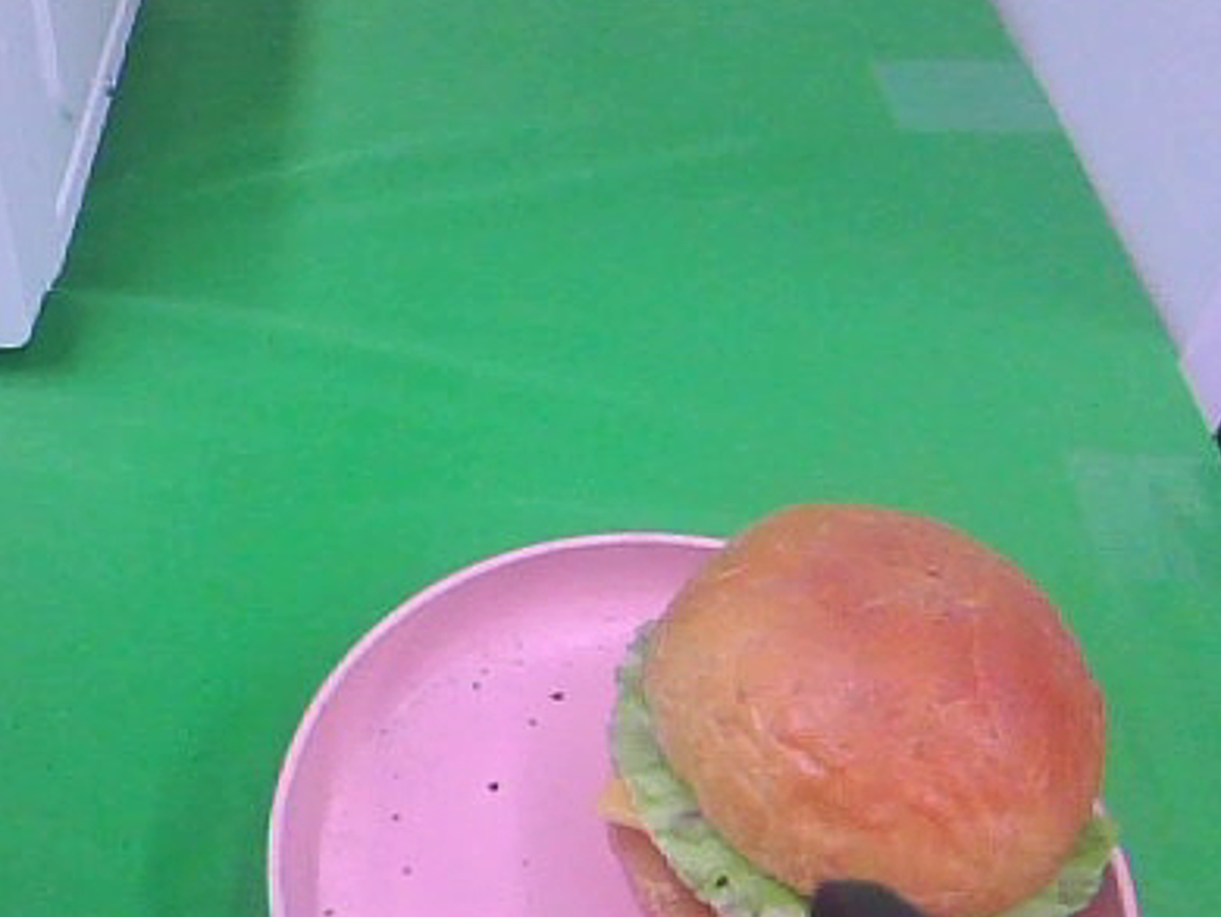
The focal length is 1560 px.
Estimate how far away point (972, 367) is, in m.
0.553
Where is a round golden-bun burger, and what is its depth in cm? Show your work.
Position in the image: (859, 699)
Endpoints: (603, 800), (1104, 704)
Apparent size = sqrt((1104 - 603)^2 + (800 - 704)^2) = 510 px
Physical size ≈ 11.5 cm
Distance from the camera = focal length * physical size / apparent size = 1560 * 11.5 / 510 = 35.2 cm
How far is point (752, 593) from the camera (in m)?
0.350
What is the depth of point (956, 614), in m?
0.329
